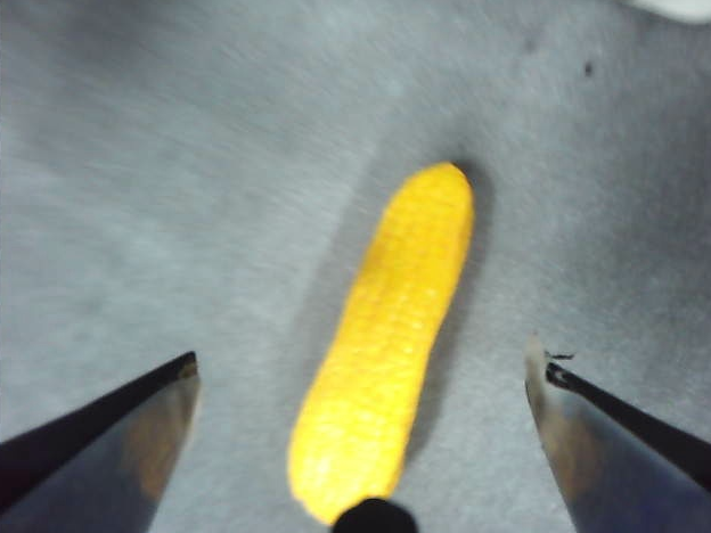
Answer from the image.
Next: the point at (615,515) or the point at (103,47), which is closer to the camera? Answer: The point at (615,515)
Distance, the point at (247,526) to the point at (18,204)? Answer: Around 6.9 inches
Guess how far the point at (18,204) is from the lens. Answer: Around 9.2 inches
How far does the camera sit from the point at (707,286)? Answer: Around 7.6 inches
